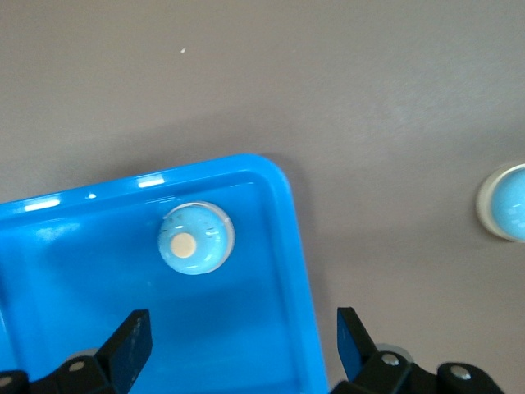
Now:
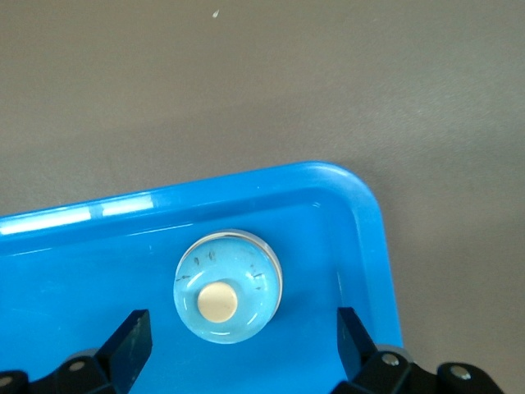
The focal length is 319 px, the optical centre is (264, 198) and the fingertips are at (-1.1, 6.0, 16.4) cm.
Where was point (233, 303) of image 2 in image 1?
[193, 246]
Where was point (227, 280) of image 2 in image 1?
[190, 232]
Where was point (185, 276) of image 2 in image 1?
[164, 230]
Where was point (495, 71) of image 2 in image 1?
[380, 86]
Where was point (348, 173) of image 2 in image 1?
[269, 162]
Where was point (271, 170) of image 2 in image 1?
[218, 160]
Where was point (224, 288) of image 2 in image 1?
[187, 236]
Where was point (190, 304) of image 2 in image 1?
[166, 247]
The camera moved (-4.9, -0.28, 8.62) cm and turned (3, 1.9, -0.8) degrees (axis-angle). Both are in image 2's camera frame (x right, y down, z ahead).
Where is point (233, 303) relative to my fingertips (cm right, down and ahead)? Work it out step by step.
In image 1: (193, 246)
Lens distortion: small
Without the rotation = (193, 246) rotated by (-3, -1.9, 0.8) degrees = (180, 263)
Parallax in x = 180 - 233 = -53 px
Pixels from centre = 180 - 264 = -84 px
Depth = (focal length × move right - pixels from centre × move ahead) / parallax = (319 × (-4.9) - (-84) × 8.62) / (-53) = (-1563.1 - (-724.08)) / (-53) = -839.02 / (-53) = 15.8 cm
Right of the camera = (x - centre x) × depth / focal length = (233 - 264) × 15.8 / 319 = -1.5 cm
Down from the camera = (y - centre y) × depth / focal length = (303 - 198) × 15.8 / 319 = 5.2 cm
From the fingertips = (right, down, depth) - fingertips = (-1.5, 5.2, 15.8) - (-1.1, 6.0, 16.4) = (-0.4, -0.8, -0.6) cm
Is that point where the fingertips would close? yes
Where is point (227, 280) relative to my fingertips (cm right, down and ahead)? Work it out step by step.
In image 1: (190, 232)
Lens distortion: small
Without the rotation = (190, 232) rotated by (-3, -1.9, 0.8) degrees = (178, 248)
Parallax in x = 178 - 227 = -49 px
Pixels from centre = 178 - 264 = -86 px
Depth = (focal length × move right - pixels from centre × move ahead) / parallax = (319 × (-4.9) - (-86) × 8.62) / (-49) = (-1563.1 - (-741.32)) / (-49) = -821.78 / (-49) = 16.8 cm
Right of the camera = (x - centre x) × depth / focal length = (227 - 264) × 16.8 / 319 = -1.9 cm
Down from the camera = (y - centre y) × depth / focal length = (280 - 198) × 16.8 / 319 = 4.3 cm
From the fingertips = (right, down, depth) - fingertips = (-1.9, 4.3, 16.8) - (-1.1, 6.0, 16.4) = (-0.8, -1.7, 0.4) cm
Is that point where the fingertips would close? maybe
